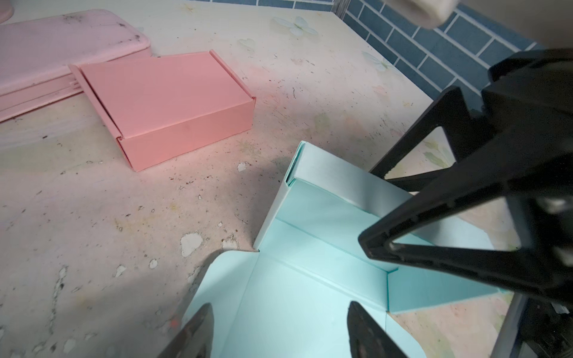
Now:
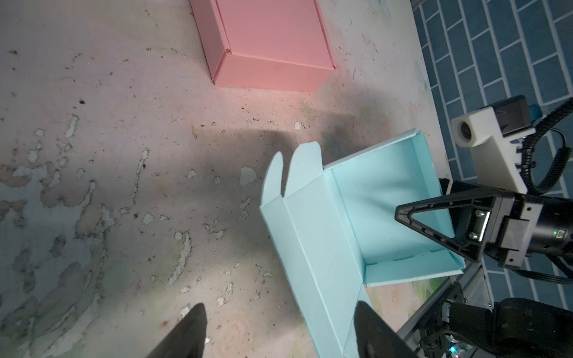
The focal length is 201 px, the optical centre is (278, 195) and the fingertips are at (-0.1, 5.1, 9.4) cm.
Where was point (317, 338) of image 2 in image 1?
out of view
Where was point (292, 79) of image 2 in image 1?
[216, 128]
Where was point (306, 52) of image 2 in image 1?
[215, 99]
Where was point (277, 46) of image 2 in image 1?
[178, 109]
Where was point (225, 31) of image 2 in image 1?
[115, 123]
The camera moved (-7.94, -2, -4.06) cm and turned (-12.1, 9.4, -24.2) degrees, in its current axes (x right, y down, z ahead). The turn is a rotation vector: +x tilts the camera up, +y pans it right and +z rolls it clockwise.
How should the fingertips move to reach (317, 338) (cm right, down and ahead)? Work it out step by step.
In image 1: out of view, so can't triangulate
Depth by eye ~ 14.3 cm
Right of the camera ~ 2.7 cm
Down from the camera ~ 9.5 cm
From the fingertips = (right, down, depth) - fingertips = (2.7, 9.5, 14.3) - (-0.1, 5.1, 9.4) = (2.8, 4.4, 4.9) cm
Between the fingers? no
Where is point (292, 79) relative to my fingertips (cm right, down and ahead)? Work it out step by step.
In image 1: (216, 128)
Lens distortion: small
Without the rotation = (216, 128) rotated by (12.1, -9.4, 24.2) degrees = (219, 40)
Parallax in x = 219 - 292 = -73 px
Pixels from centre = 219 - 278 = -59 px
Depth = (focal length * move right - pixels from centre * move ahead) / parallax = (201 * (-7.94) - (-59) * (-4.06)) / (-73) = (-1595.94 - 239.54) / (-73) = -1835.48 / (-73) = 25.1 cm
Right of the camera ~ 1.8 cm
Down from the camera ~ -13.5 cm
From the fingertips = (right, down, depth) - fingertips = (1.8, -13.5, 25.1) - (-0.1, 5.1, 9.4) = (1.9, -18.6, 15.7) cm
Between the fingers? no
